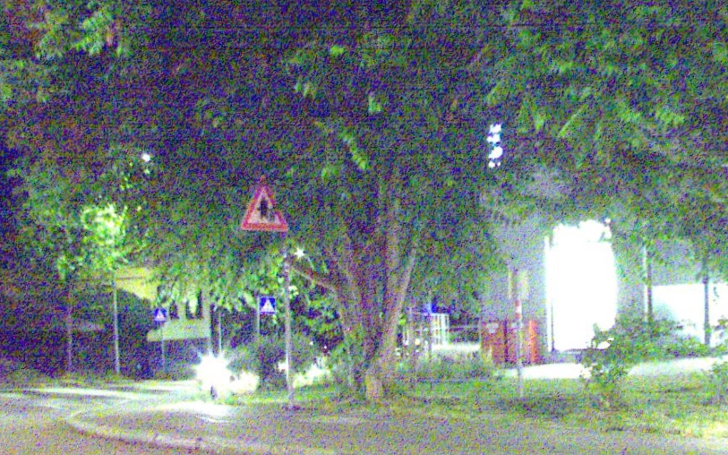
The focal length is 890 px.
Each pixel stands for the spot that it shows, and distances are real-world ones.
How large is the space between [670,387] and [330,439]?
275 inches

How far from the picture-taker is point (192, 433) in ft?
35.1

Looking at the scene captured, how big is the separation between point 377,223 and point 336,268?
3.25ft

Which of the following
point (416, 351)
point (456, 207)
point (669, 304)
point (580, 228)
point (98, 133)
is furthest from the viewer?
point (669, 304)

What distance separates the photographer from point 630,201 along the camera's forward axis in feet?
39.2

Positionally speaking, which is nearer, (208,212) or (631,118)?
(631,118)

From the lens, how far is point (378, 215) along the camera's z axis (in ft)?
44.4

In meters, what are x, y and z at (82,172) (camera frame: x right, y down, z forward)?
(-3.85, -0.73, 12.11)

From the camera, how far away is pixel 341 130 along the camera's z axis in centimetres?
964

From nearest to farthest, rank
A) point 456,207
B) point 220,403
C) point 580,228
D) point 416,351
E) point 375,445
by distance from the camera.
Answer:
1. point 375,445
2. point 456,207
3. point 580,228
4. point 220,403
5. point 416,351

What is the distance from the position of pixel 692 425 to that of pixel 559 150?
17.2ft

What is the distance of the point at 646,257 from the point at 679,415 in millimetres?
3220

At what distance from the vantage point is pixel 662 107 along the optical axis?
855 cm

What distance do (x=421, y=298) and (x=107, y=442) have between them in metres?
7.25

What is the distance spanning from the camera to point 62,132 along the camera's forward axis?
37.8ft

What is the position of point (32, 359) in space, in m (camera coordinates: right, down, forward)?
(-14.22, 5.48, 37.08)

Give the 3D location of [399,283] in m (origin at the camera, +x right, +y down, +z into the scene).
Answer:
(0.51, 0.81, 13.11)

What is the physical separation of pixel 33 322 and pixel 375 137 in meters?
32.0

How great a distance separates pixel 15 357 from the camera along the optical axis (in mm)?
37730

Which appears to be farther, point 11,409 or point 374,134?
point 11,409

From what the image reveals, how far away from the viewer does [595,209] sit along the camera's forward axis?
12297mm

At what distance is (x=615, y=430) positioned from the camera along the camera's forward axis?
9749mm

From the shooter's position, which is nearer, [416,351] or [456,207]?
[456,207]
